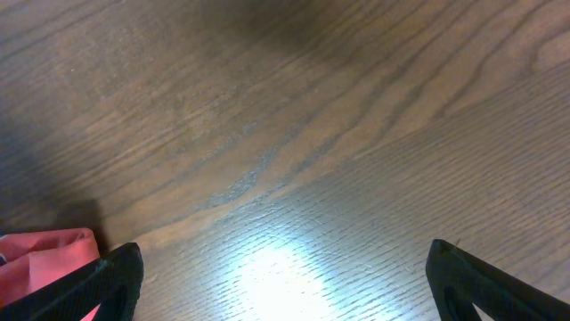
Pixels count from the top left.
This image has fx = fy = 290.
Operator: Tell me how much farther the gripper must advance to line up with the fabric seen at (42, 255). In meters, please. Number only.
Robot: 0.094
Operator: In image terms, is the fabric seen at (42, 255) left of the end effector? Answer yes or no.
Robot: yes
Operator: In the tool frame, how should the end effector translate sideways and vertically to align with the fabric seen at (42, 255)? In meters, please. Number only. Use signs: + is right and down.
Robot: -0.182, 0.085
